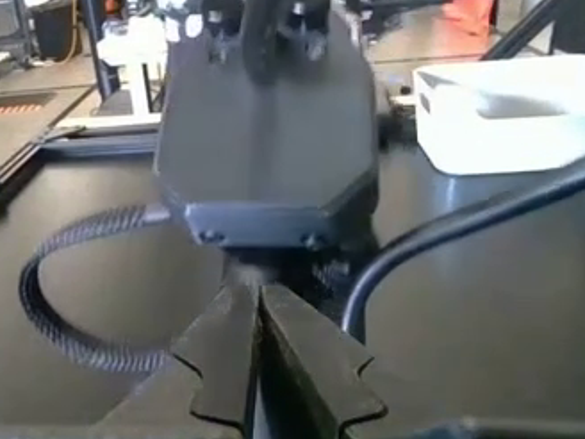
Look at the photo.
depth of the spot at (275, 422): 8.8 cm.
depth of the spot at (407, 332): 38.0 cm.
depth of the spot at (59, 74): 449.0 cm.
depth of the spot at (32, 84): 426.8 cm.
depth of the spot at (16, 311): 41.2 cm.
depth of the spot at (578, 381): 33.9 cm.
